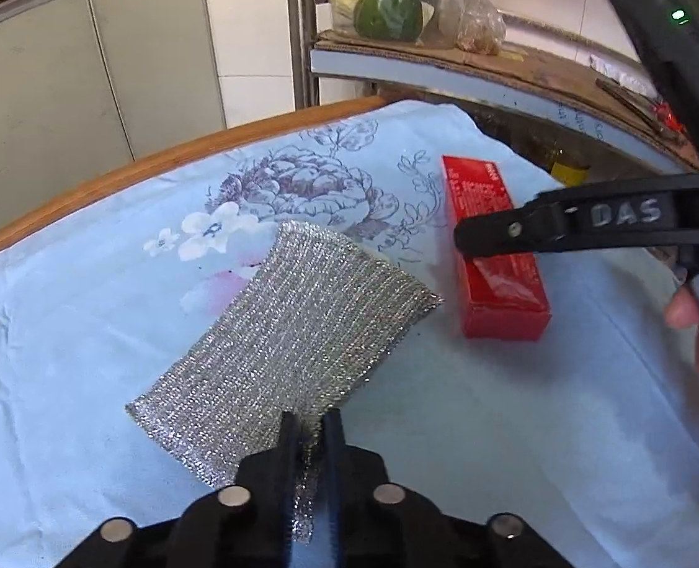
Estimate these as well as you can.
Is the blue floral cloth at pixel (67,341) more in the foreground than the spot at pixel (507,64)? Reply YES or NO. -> YES.
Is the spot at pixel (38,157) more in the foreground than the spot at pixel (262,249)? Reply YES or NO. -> NO.
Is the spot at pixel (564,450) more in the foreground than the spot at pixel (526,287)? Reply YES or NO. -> YES.
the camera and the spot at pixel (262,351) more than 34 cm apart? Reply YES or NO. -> NO.
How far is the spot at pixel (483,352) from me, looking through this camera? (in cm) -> Approximately 16.7 cm.
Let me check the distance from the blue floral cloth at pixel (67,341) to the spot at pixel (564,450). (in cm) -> Approximately 24.5 cm.
